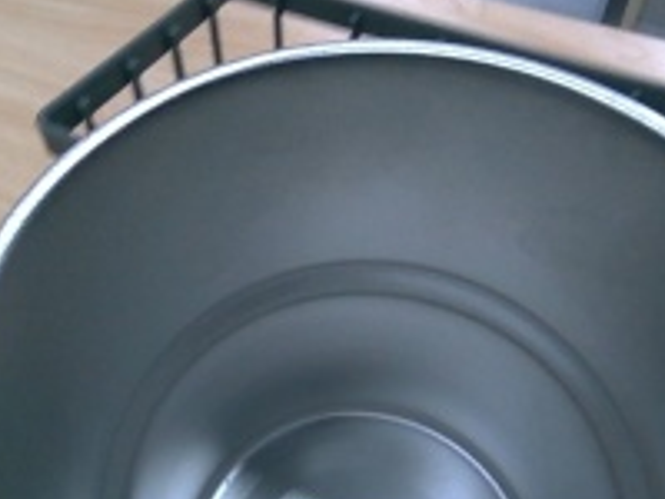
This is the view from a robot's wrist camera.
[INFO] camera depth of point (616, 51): 39.1 cm
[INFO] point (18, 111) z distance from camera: 35.5 cm
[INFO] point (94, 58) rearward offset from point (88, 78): 19.8 cm
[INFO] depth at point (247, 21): 41.1 cm
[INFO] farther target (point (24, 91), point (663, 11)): Point (663, 11)
